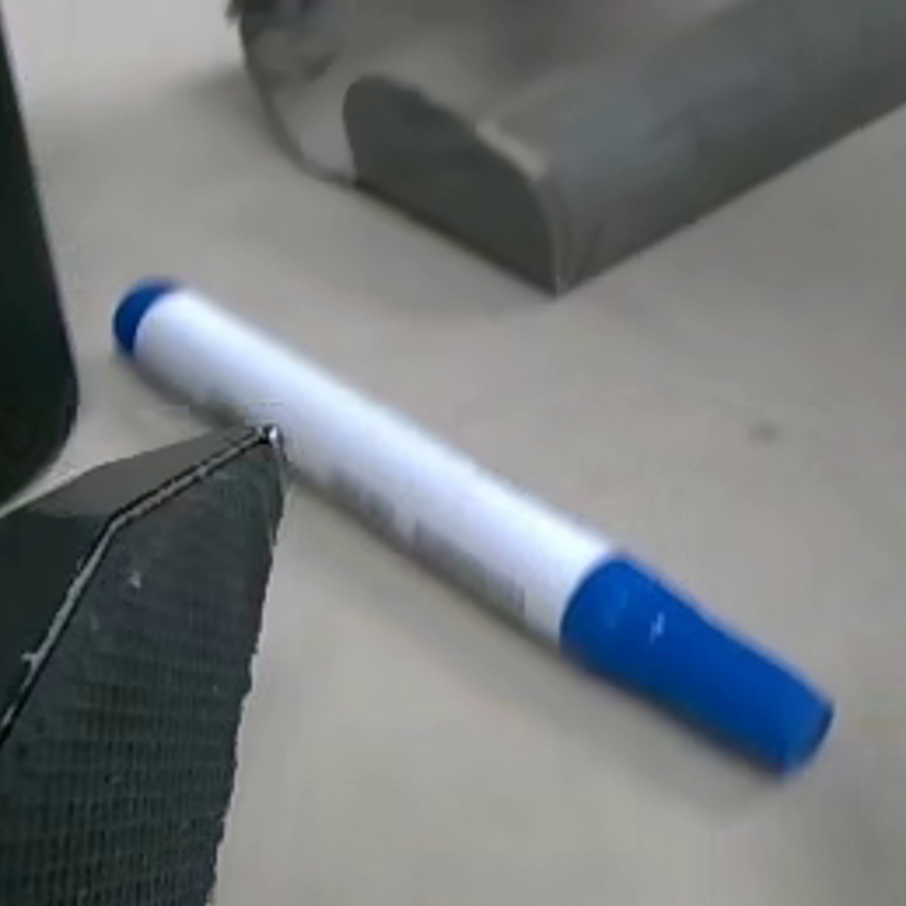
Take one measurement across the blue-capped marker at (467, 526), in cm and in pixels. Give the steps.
True span ≈ 1.3 cm
Edges: (440, 572), (496, 480)
Span in the image = √((496 − 440)² + (572 − 480)²) = 108 px
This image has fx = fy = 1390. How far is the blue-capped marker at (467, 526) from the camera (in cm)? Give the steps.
Depth = focal length × true span / span in the image = 1390 × 1.3 / 108 = 16.7 cm
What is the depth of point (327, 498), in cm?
18.4
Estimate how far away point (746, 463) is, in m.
0.191
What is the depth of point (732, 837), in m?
0.142
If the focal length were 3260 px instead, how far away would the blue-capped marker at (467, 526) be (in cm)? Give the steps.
Depth = focal length × true span / span in the image = 3260 × 1.3 / 108 = 39.2 cm
